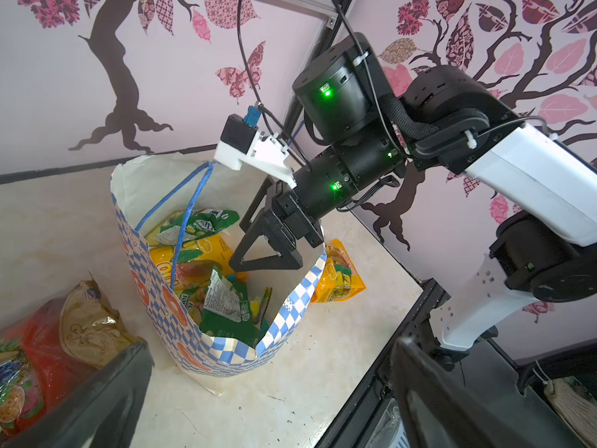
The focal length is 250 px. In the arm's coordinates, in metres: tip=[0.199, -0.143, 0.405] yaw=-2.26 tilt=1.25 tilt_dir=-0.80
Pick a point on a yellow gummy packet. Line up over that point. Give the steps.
Yellow gummy packet: at (203, 248)
Where the gripper would land: (181, 442)
Gap right in the picture: about -0.023 m (as if seen from straight overhead; perspective puts the point's pixel right of the landing spot)
Gap up in the picture: about 0.276 m
Picture right, in the arm's axes = (cos(yaw), sin(yaw)) = (cos(-2.26), sin(-2.26)) = (-0.636, -0.772)
Picture up, in the arm's axes = (-sin(yaw), cos(yaw)) = (0.772, -0.636)
Move = gap right * picture right + gap up * picture up = -0.023 * (-0.636, -0.772) + 0.276 * (0.772, -0.636) = (0.228, -0.158) m
Target = tip + move = (0.199, -0.143) + (0.228, -0.158) = (0.427, -0.301) m
Distance to move = sqrt(0.228^2 + (-0.158)^2) = 0.277 m
Already lined up (within 0.02 m)? 0.277 >= 0.02, so no
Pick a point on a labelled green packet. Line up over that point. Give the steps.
Labelled green packet: at (227, 306)
Where the gripper would land: (181, 442)
Gap right in the picture: about 0.028 m
Gap up in the picture: about 0.144 m
Picture right, in the arm's axes = (cos(yaw), sin(yaw)) = (cos(-2.26), sin(-2.26)) = (-0.636, -0.772)
Picture up, in the arm's axes = (-sin(yaw), cos(yaw)) = (0.772, -0.636)
Move = gap right * picture right + gap up * picture up = 0.028 * (-0.636, -0.772) + 0.144 * (0.772, -0.636) = (0.093, -0.113) m
Target = tip + move = (0.199, -0.143) + (0.093, -0.113) = (0.292, -0.256) m
Distance to move = sqrt(0.093^2 + (-0.113)^2) = 0.146 m
Already lined up (within 0.02 m)? 0.146 >= 0.02, so no
